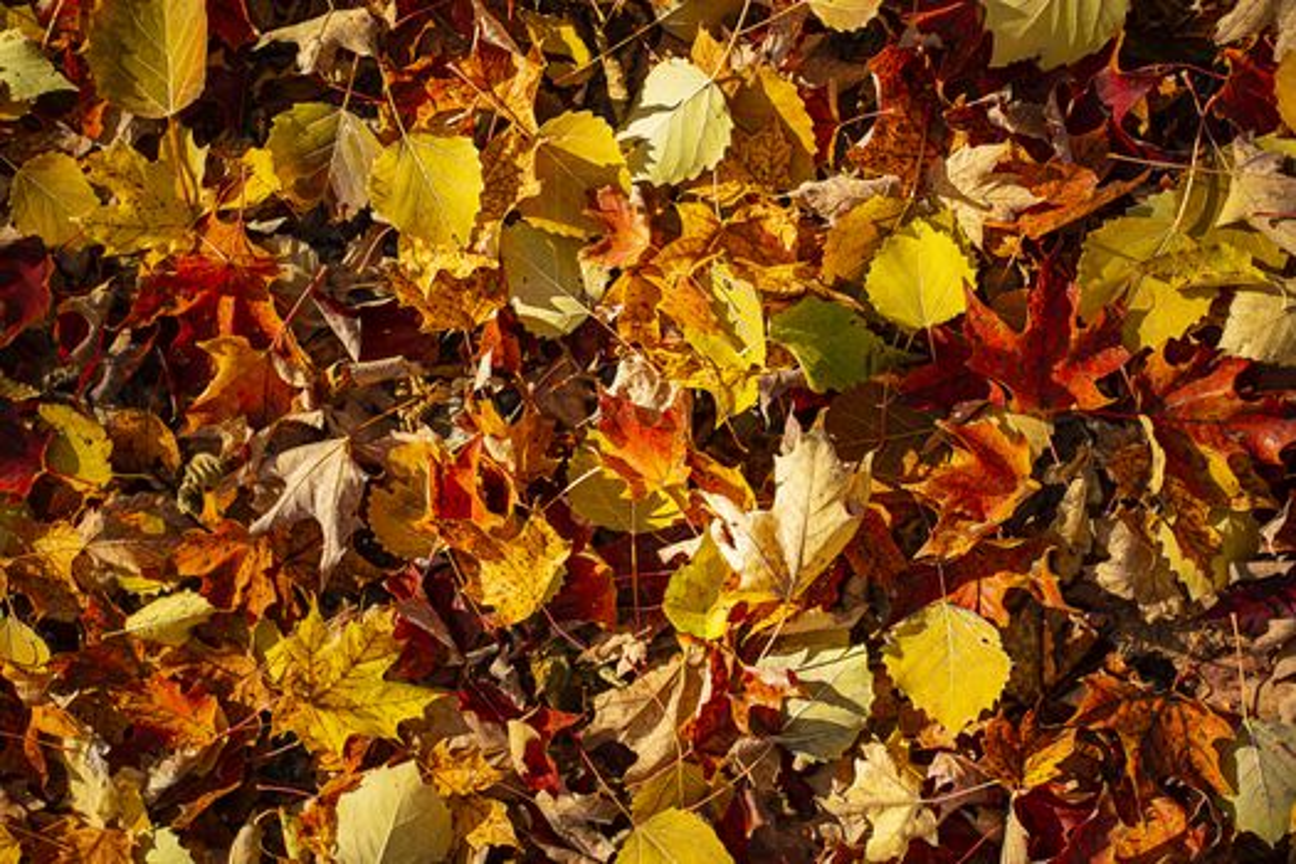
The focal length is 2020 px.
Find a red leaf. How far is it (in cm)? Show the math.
Pixel: (1045, 349)
Edges: (963, 329), (1124, 364)
Apparent size = √((1124 - 963)² + (364 - 329)²) = 165 px
Physical size ≈ 8.5 cm
Depth = focal length · physical size / apparent size = 2020 · 8.5 / 165 = 104.1 cm
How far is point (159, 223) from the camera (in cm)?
111.8
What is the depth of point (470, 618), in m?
1.117
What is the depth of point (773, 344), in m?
1.077
